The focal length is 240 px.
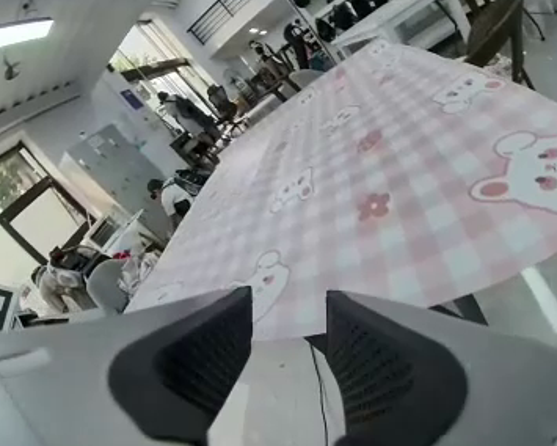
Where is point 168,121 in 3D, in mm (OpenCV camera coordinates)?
(-2214, -1928, 4169)

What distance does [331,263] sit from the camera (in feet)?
0.748

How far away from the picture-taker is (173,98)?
11.592 feet

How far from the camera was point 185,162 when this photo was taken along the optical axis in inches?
150.54

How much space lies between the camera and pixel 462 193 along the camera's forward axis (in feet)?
0.538

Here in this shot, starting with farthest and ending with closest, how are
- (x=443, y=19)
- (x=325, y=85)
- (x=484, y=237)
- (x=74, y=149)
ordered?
(x=74, y=149) → (x=443, y=19) → (x=325, y=85) → (x=484, y=237)

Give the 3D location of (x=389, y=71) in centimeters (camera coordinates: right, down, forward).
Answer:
(22.7, -29.9, 38.3)

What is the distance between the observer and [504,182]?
0.137 m

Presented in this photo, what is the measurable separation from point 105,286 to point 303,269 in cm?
158.0

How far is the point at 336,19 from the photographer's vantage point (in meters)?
1.539

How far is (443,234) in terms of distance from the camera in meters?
0.162

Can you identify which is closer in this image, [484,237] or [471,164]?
[484,237]

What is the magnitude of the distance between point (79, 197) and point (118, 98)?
1964 mm

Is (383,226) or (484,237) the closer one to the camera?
(484,237)

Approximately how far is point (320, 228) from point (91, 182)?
311.2 centimetres

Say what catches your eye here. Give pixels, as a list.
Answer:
- thin black cable (325, 427)

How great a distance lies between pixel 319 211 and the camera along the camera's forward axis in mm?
289

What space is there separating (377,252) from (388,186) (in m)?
0.077
